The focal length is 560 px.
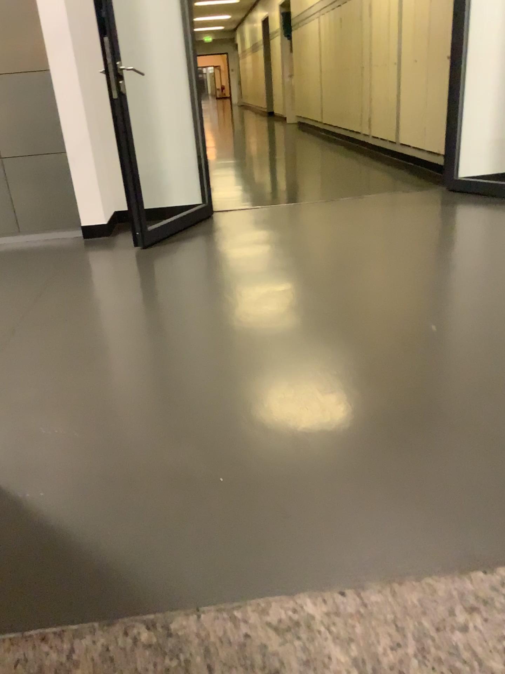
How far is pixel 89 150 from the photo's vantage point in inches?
152

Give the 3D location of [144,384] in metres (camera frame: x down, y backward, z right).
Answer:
(0.19, -1.93, -0.37)

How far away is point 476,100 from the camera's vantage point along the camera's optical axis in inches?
167

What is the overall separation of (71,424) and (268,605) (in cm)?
92

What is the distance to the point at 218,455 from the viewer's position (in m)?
1.54

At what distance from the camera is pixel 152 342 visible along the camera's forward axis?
2.26m

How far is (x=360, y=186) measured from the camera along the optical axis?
15.9 ft

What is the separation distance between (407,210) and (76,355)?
9.02 ft

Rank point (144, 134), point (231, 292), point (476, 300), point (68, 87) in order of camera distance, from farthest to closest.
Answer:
point (144, 134) → point (68, 87) → point (231, 292) → point (476, 300)

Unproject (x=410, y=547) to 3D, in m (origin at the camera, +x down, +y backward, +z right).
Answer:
(0.46, -1.18, 0.34)

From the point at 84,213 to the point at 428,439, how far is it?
309cm

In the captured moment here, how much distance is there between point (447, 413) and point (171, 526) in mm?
867

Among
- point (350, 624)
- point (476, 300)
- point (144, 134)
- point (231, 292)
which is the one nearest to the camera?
point (350, 624)

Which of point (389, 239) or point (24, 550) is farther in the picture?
point (389, 239)

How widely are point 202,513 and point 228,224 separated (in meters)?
2.92

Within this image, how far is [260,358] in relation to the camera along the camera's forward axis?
6.76 ft

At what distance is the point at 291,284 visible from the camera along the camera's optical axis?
2.78m

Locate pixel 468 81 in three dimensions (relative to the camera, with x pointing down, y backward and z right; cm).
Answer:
(-187, -420, 164)

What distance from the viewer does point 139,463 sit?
5.01ft

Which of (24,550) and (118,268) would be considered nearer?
(24,550)

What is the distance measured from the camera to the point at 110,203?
4.00 m

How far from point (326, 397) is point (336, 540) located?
0.61 meters

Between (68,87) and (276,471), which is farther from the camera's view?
(68,87)
